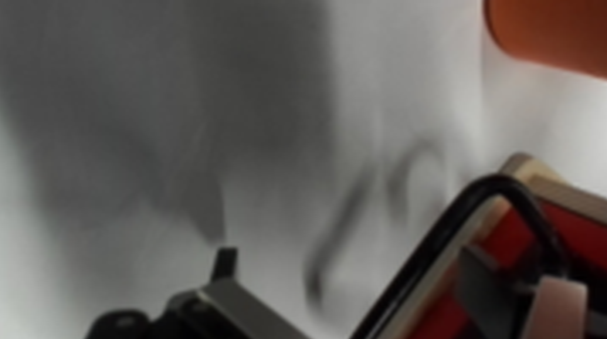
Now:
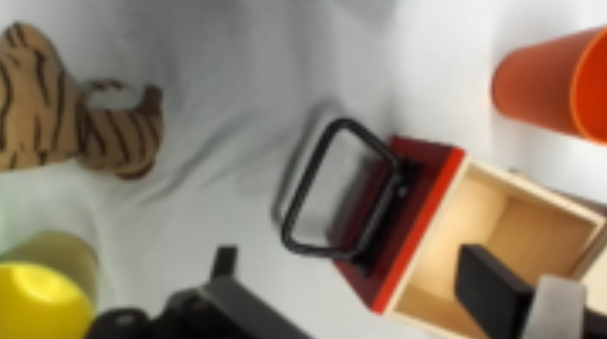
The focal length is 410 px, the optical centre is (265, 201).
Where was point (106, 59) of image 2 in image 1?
out of view
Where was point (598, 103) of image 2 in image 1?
out of view
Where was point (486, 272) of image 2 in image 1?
on the gripper
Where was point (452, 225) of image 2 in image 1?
hidden
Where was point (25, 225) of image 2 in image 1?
out of view
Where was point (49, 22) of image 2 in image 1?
out of view
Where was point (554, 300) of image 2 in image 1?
on the gripper
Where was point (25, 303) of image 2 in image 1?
out of view
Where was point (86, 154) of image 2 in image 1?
out of view
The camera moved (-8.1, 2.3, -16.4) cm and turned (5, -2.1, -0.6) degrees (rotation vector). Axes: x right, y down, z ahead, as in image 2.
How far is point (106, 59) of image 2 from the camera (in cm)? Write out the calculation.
Same point in image 1: out of view, so can't triangulate
Depth ≈ 27.3 cm
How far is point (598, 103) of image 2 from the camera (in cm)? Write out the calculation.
Same point in image 1: out of view, so can't triangulate
Depth ≈ 30.9 cm
